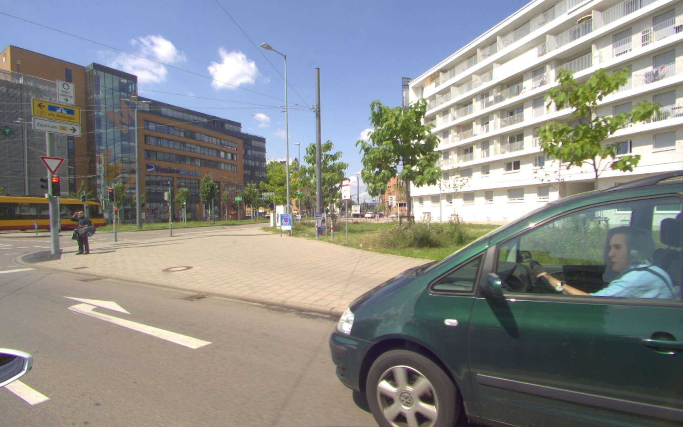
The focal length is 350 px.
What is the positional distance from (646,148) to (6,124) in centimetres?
8108

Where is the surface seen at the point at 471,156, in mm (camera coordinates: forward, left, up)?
(42838, -15904, 7513)

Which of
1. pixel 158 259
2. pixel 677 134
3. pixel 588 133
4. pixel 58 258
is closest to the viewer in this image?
pixel 588 133

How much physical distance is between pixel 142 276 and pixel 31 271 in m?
4.40

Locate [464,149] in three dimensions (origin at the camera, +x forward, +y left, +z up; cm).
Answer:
(4605, -1612, 893)

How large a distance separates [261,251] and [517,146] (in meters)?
32.7

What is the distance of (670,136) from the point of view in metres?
25.0

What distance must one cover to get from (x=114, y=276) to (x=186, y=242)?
943cm

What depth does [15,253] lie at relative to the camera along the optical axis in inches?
611

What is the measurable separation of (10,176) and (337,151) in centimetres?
6007

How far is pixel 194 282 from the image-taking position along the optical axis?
8.05 metres

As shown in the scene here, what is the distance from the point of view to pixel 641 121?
937 centimetres

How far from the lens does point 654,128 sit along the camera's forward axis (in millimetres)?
25083

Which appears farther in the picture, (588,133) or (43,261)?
(43,261)

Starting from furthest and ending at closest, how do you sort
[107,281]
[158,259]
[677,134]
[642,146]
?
[642,146], [677,134], [158,259], [107,281]

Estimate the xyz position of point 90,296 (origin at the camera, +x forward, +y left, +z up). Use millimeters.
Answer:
(7043, 5079, -1477)

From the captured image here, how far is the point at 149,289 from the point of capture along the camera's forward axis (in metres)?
7.69

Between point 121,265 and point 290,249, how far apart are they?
546 cm

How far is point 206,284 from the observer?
25.5 feet

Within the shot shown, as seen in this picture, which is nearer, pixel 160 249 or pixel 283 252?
pixel 283 252

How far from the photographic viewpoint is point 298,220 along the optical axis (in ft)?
126

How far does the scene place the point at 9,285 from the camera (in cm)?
806

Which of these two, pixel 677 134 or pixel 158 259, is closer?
pixel 158 259
